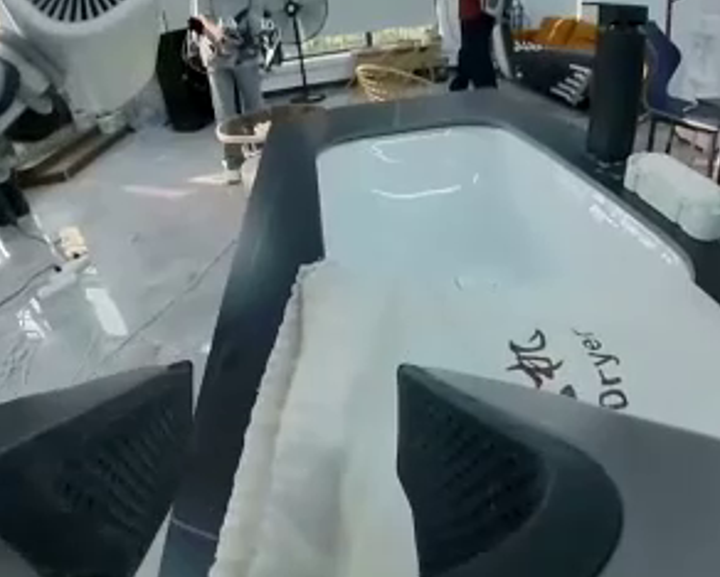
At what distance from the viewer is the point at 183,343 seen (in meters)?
1.272

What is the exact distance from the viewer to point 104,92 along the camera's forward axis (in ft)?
0.473

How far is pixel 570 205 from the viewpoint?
379 mm

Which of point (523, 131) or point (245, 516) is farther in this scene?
point (523, 131)

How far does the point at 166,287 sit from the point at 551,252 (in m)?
1.558

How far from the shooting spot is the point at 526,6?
138.75 inches

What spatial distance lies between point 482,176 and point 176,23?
188.30 inches

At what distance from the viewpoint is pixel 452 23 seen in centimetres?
380.3

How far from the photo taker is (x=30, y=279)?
62.20 inches

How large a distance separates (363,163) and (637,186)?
0.328 metres

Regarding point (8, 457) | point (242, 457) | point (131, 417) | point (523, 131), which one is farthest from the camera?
point (523, 131)

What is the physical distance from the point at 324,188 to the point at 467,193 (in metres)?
0.166

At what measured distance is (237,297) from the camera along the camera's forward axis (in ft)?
0.934

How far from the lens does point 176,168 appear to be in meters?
2.584

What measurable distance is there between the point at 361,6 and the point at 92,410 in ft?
15.987

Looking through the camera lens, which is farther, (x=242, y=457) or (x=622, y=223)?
(x=622, y=223)

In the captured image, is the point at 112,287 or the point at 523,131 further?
the point at 112,287

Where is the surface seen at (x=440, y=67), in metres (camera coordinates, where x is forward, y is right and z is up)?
(3.747, 0.998, 2.436)

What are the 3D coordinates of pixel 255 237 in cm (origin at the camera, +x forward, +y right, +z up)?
(34.5, -10.0, 4.6)

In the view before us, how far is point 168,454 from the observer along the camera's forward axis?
0.085m

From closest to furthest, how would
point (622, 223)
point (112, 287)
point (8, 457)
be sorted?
1. point (8, 457)
2. point (622, 223)
3. point (112, 287)

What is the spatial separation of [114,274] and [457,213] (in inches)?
69.78

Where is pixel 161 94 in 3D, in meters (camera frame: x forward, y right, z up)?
(3.215, -2.104, 2.003)
